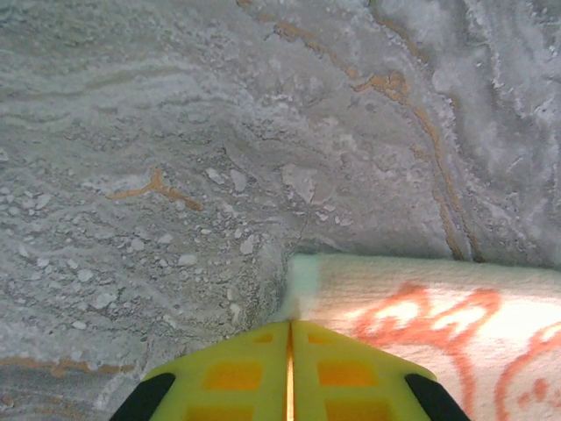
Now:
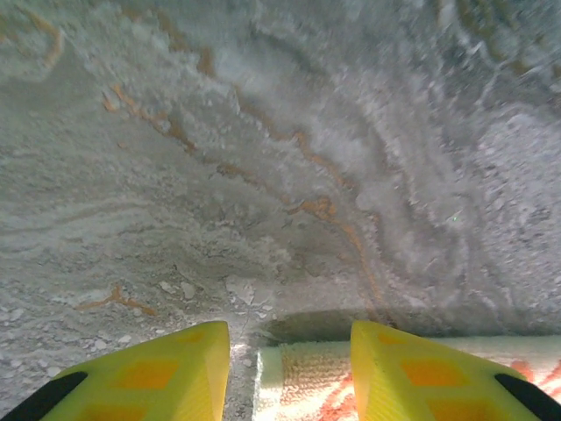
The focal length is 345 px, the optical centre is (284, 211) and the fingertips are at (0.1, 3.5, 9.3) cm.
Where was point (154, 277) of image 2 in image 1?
[200, 162]
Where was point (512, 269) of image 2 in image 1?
out of view
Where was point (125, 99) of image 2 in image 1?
out of view
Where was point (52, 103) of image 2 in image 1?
out of view
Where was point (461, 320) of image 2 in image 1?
[547, 237]
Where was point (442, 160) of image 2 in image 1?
[532, 32]
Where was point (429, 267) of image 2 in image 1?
[514, 169]
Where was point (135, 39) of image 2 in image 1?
out of view
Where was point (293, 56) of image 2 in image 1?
out of view
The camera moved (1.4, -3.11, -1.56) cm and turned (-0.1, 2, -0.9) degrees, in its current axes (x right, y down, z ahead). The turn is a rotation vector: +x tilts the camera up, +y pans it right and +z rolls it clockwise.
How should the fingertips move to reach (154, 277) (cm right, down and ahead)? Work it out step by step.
Same point in image 1: (200, 162)
Lens distortion: small
Corrected for the turn = (200, 162) rotated by (0.1, -2, 0.9) degrees = (188, 160)
Parallax in y = 160 - 277 = -117 px
Pixels from centre = 160 - 211 = -51 px
Depth = (focal length × move down - pixels from centre × move ahead) / parallax = (345 × (-3.11) - (-51) × (-1.56)) / (-117) = (-1072.95 - 79.56) / (-117) = -1152.51 / (-117) = 9.9 cm
Right of the camera = (x - centre x) × depth / focal length = (154 - 284) × 9.9 / 345 = -3.7 cm
Down from the camera = (y - centre y) × depth / focal length = (277 - 211) × 9.9 / 345 = 1.9 cm
Offset = (right, down, depth) - fingertips = (-3.7, 1.9, 9.9) - (0.1, 3.5, 9.3) = (-3.8, -1.6, 0.6) cm
Would closing now pinch that exact spot? maybe
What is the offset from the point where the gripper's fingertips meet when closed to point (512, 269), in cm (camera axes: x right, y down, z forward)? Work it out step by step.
Same point in image 1: out of view, so can't triangulate
Depth by eye ≈ 12.7 cm
Right of the camera = (x - centre x) × depth / focal length = (512 - 284) × 12.7 / 345 = 8.4 cm
Down from the camera = (y - centre y) × depth / focal length = (269 - 211) × 12.7 / 345 = 2.1 cm
Offset = (right, down, depth) - fingertips = (8.4, 2.1, 12.7) - (0.1, 3.5, 9.3) = (8.3, -1.4, 3.4) cm
Would closing now pinch that exact spot? no
